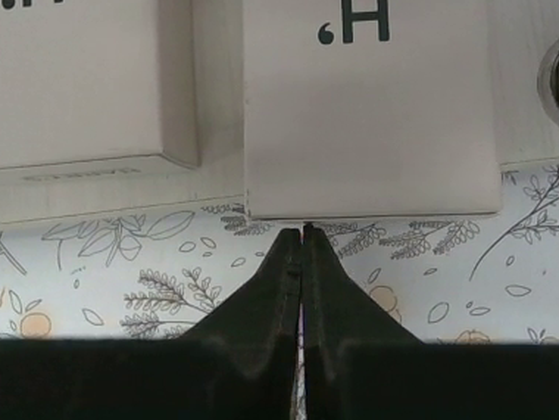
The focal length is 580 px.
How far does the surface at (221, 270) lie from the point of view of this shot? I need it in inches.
9.0 in

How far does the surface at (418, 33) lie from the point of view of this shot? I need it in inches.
4.9 in

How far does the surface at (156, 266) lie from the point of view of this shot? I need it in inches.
9.2 in

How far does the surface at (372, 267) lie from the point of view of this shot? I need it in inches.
8.7 in

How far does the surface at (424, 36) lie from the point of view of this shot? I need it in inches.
4.9 in

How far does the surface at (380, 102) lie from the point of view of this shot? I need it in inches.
4.9 in

